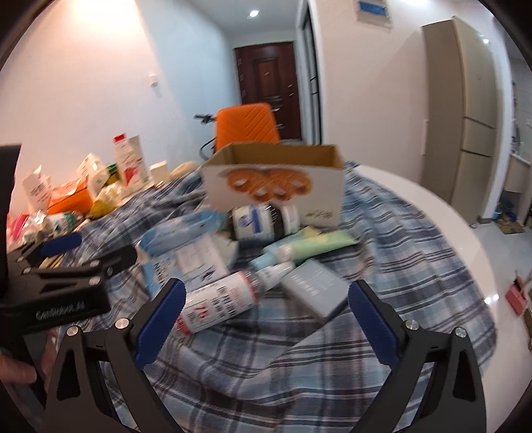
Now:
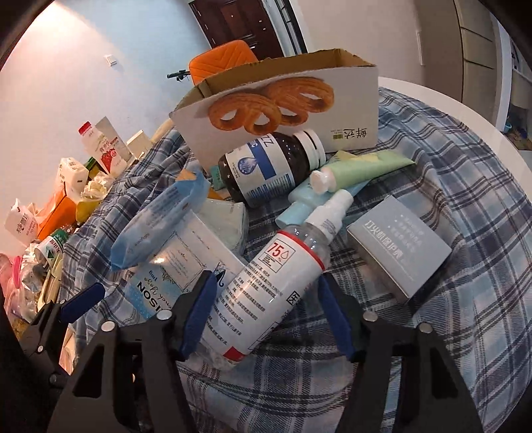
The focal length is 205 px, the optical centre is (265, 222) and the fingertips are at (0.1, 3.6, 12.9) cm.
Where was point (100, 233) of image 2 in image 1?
[116, 232]
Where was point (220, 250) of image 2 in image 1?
[217, 260]
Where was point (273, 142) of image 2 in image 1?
[264, 210]
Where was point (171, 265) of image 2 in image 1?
[183, 259]
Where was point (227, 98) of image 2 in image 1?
[242, 170]
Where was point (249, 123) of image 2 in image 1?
[252, 191]
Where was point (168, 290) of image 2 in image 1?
[173, 273]
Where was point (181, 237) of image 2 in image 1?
[196, 247]
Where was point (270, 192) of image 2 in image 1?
[255, 242]
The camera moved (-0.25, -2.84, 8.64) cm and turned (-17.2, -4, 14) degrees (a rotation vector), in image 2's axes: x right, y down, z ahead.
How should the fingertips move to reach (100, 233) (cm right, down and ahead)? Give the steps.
Same point in image 1: (116, 232)
Lens distortion: too large to triangulate
Depth ≈ 22.2 cm
Right of the camera ≈ -23.5 cm
Down from the camera ≈ 1.6 cm
From the fingertips = (right, down, depth) - fingertips = (-23.5, 1.6, 22.2) - (0.1, 3.6, 12.9) = (-23.6, -2.0, 9.3) cm
Would closing now pinch that exact spot? no
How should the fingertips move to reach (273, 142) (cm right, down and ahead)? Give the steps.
Same point in image 1: (264, 210)
Lens distortion: small
Without the rotation = (264, 210) rotated by (17.2, 4, -14) degrees = (268, 145)
Disparity in x = 268 - 273 = -5 px, too small to triangulate
Depth ≈ 15.5 cm
Right of the camera ≈ 0.7 cm
Down from the camera ≈ -6.4 cm
From the fingertips = (right, down, depth) - fingertips = (0.7, -6.4, 15.5) - (0.1, 3.6, 12.9) = (0.6, -10.0, 2.6) cm
Would closing now pinch that exact spot? no
